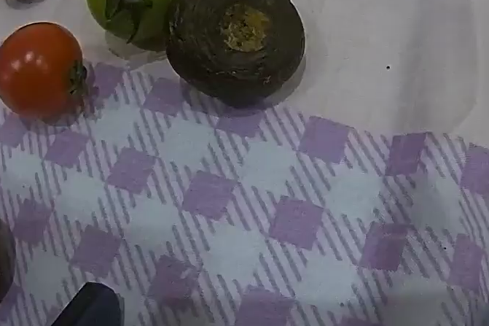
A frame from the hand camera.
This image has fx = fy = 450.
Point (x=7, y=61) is 0.9 inches above the table.
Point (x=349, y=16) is 0.0 inches above the table.
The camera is 4.7 inches above the table.
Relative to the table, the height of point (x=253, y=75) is 0.6 inches.
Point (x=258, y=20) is 0.8 inches above the table.
